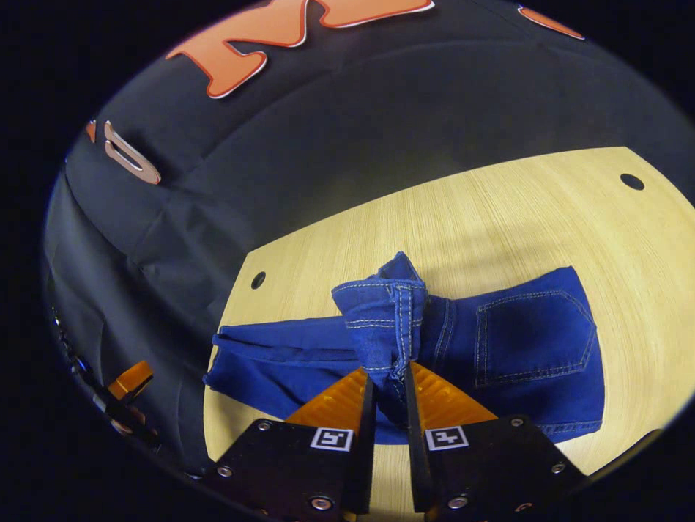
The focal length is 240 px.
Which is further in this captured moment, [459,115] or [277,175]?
[277,175]

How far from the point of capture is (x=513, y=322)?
0.162m

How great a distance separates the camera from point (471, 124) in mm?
258

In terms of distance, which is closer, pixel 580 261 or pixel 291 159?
pixel 580 261

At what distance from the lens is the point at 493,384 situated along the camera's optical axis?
131 mm

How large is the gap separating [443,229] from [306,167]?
9.98 inches

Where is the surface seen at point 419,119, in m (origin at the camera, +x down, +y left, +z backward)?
(-0.234, -0.093, -0.270)

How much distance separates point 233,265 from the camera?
0.676 meters

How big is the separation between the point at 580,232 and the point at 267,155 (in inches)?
18.92

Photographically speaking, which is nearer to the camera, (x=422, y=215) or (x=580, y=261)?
(x=580, y=261)

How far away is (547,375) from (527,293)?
0.314 ft

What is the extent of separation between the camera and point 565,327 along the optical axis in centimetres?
12.5

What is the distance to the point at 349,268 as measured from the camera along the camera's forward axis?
0.364 meters

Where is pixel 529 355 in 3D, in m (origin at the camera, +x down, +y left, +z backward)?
(0.087, -0.141, -0.130)

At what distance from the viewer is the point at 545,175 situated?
0.855 feet

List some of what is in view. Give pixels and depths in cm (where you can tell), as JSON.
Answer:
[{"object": "bunched waistband", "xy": [380, 316]}, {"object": "legs", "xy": [274, 358]}, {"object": "light wooden table", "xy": [485, 218], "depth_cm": 28.0}]

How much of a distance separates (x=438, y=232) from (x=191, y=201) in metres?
0.524

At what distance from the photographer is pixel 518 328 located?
0.505 ft
